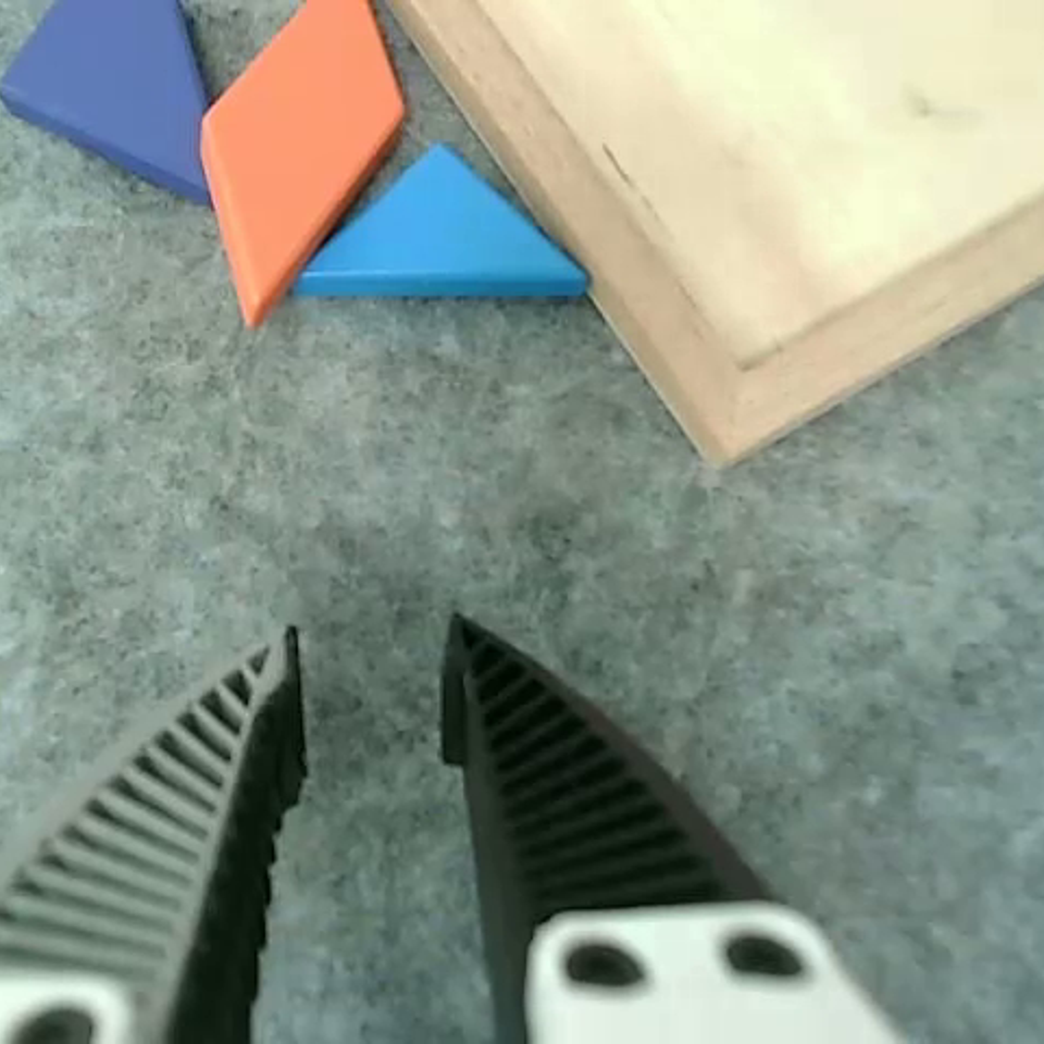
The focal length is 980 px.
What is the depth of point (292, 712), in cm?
12.1
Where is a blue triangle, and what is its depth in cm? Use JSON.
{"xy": [431, 233], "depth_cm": 15.5}
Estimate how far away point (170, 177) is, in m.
0.163
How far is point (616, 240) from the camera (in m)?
0.159
